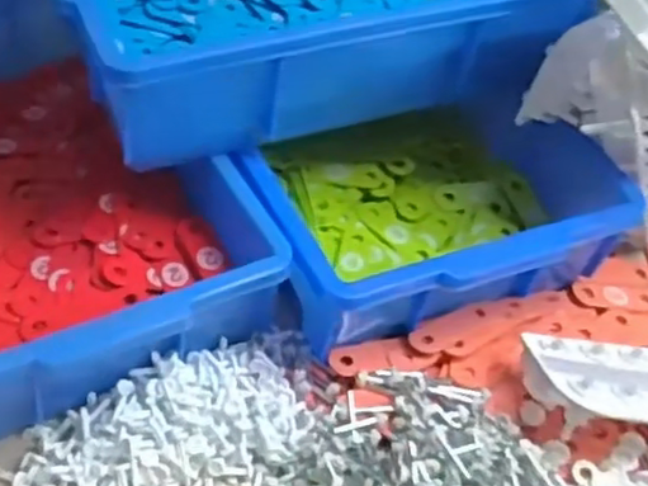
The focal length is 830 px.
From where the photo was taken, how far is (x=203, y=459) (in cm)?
49.8

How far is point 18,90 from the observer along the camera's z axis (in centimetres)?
69.1

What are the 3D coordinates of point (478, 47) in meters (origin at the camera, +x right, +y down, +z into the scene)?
(0.107, -0.137, 0.586)

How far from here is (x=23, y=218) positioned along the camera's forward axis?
1.888ft

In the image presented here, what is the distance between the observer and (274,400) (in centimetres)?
52.7

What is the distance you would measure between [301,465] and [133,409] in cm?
10.7

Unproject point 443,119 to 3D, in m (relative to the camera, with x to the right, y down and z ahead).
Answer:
(0.096, -0.102, 0.689)

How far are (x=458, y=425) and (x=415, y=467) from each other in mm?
46

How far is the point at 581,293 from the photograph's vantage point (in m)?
0.650

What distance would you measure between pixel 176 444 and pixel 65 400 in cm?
7.8

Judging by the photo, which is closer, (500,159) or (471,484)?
(471,484)

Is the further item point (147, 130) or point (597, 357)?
point (597, 357)

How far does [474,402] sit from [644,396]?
99 millimetres

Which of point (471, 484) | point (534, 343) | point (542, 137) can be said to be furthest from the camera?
point (542, 137)

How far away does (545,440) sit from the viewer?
1.821 ft

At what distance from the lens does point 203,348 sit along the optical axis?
0.542 metres

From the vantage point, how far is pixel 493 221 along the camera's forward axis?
65.8cm

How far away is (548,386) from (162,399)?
233mm

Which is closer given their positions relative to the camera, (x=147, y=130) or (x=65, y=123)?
(x=147, y=130)

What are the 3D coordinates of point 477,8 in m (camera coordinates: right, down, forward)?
(0.104, -0.161, 0.572)

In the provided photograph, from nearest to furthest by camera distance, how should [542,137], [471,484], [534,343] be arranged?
[471,484], [534,343], [542,137]

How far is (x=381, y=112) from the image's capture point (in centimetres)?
60.9

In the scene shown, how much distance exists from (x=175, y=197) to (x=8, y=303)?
0.471 feet
